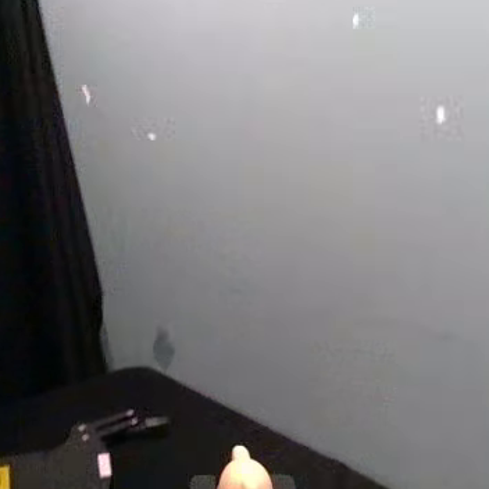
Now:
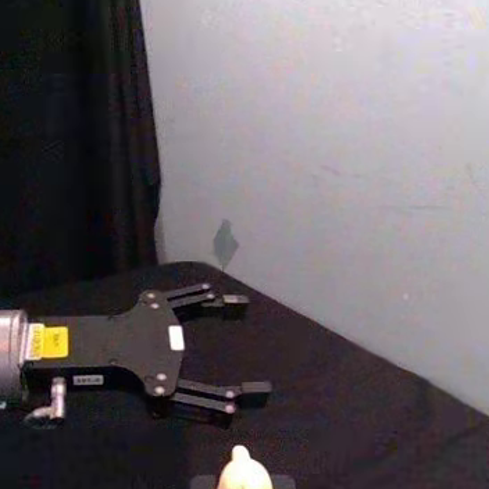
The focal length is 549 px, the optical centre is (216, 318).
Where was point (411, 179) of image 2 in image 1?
[306, 293]
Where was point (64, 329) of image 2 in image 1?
[6, 468]
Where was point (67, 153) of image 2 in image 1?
[12, 278]
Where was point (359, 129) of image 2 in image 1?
[259, 252]
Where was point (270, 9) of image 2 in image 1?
[177, 154]
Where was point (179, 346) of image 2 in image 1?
[107, 472]
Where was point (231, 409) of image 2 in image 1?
out of view
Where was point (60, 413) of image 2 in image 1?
out of view
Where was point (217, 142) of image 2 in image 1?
[146, 261]
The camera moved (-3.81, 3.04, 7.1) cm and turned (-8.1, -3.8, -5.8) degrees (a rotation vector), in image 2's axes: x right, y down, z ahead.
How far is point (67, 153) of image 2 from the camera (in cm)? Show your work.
Match in image 1: (12, 278)
Lens distortion: small
Without the rotation = (12, 278) rotated by (8.1, 3.8, 5.8) degrees = (57, 182)
Shift in y = 182 − 153 = 29 px
Pixels from centre = 182 − 318 = -136 px
Depth = (focal length × move down − pixels from centre × move ahead) ÷ shift = (549 × 3.04 − (-136) × 7.1) ÷ 29 = (1668.96 − (-965.6)) ÷ 29 = 2634.56 ÷ 29 = 90.8 cm
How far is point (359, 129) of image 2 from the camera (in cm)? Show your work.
Match in image 1: (259, 252)
Lens distortion: small
Without the rotation = (259, 252) rotated by (8.1, 3.8, 5.8) degrees = (308, 177)
Shift in x = 308 − 359 = -51 px
Pixels from centre = 308 − 216 = 92 px
Depth = (focal length × move right − pixels from centre × move ahead) ÷ shift = (549 × (-3.81) − 92 × 7.1) ÷ (-51) = (-2091.69 − 653.2) ÷ (-51) = -2744.89 ÷ (-51) = 53.8 cm
